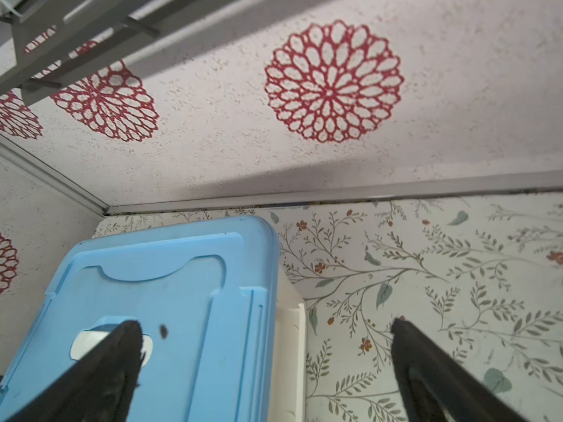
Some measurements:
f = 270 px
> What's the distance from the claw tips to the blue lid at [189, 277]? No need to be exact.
7 inches.
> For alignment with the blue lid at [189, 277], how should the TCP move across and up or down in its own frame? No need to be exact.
Left 3 inches and down 4 inches.
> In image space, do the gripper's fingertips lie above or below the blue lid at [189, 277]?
Below.
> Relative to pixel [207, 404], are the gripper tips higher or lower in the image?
Higher.
